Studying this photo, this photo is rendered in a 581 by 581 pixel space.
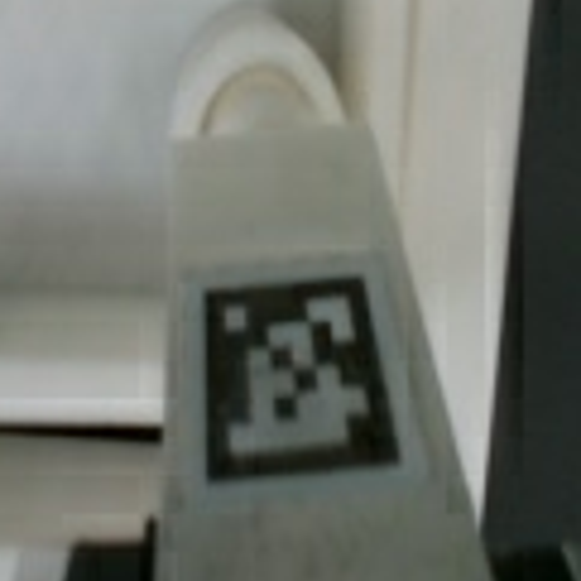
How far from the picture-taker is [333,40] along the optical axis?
6.10 inches

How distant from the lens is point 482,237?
140mm

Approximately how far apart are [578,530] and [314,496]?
5.24 inches

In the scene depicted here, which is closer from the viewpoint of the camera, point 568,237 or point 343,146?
point 343,146

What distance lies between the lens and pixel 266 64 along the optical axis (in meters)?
0.12

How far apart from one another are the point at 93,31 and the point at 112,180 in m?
0.02

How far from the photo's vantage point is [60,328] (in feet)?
0.47

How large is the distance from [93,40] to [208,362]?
8.0 centimetres

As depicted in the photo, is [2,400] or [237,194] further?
[2,400]

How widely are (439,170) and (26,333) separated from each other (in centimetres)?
7.7

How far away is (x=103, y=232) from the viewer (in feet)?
0.50

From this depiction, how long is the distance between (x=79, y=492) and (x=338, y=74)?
0.07m

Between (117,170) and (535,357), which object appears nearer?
(117,170)

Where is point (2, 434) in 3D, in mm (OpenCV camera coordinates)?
(-54, 15, 142)

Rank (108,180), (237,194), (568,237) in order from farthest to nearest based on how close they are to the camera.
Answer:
(568,237)
(108,180)
(237,194)

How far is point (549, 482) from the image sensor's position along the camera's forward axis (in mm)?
183

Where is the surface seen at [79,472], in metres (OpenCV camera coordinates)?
(-0.039, 0.019, 0.141)

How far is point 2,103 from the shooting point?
0.478 feet

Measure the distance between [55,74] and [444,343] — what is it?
0.08 meters

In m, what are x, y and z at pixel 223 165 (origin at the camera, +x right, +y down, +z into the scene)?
(-0.009, -0.009, 0.095)

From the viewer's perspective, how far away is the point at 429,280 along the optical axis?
0.14 metres

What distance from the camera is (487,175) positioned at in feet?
0.45

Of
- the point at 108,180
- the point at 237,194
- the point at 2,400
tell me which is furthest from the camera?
the point at 108,180
